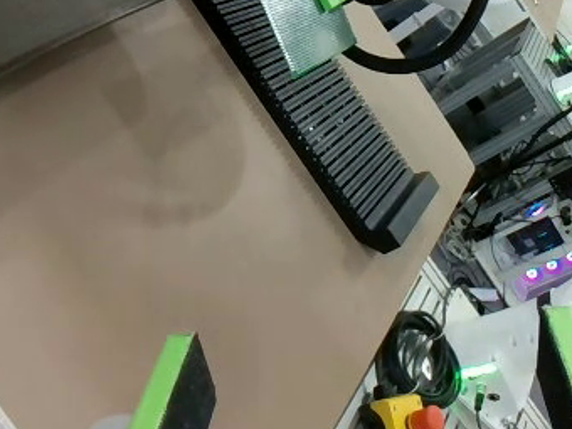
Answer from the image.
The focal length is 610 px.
camera range to the spot at (165,227) - 55 cm.
the spot at (444,83) depth beyond the spot at (123,158) - 210 cm.
line length the spot at (88,83) to the spot at (206,305) - 23 cm.
